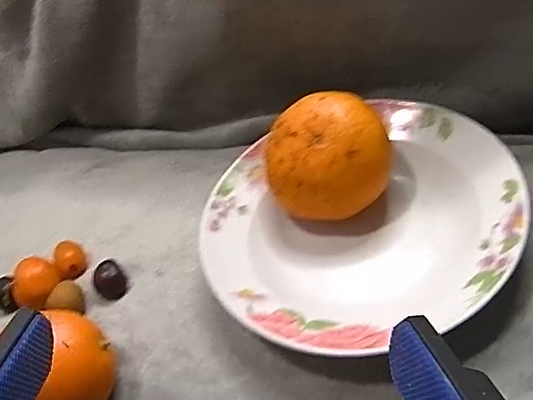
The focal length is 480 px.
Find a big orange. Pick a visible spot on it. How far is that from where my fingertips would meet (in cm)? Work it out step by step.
Where the fingertips would meet: at (222, 320), depth ~ 12.9 cm
Big orange: at (328, 149), depth ~ 24.0 cm
Ahead = object depth - fingertip depth = 24.0 - 12.9 = 11.1 cm
Right of the fingertips ~ 5.5 cm
Down from the fingertips ~ -5.7 cm
Straight-line distance = sqrt(ahead**2 + right**2 + down**2) = sqrt(11.1**2 + 5.5**2 + (-5.7)**2) = 13.6 cm
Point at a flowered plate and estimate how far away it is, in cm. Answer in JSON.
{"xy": [440, 240], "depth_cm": 23.4}
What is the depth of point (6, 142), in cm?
47.2
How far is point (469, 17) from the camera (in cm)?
23.8
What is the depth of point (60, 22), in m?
0.34
